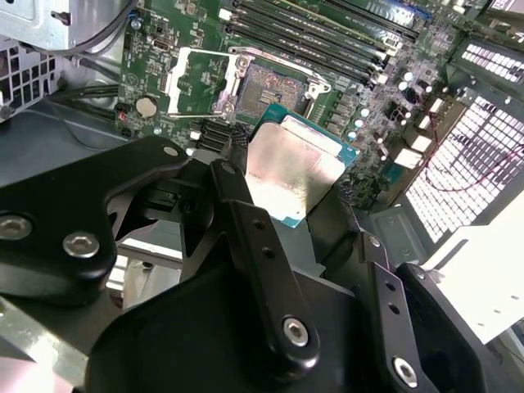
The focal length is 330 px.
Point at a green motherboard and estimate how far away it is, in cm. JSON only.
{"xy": [357, 65], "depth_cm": 29.7}
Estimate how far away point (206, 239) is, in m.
0.098
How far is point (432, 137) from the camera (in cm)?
31.2
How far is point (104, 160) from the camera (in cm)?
8.7
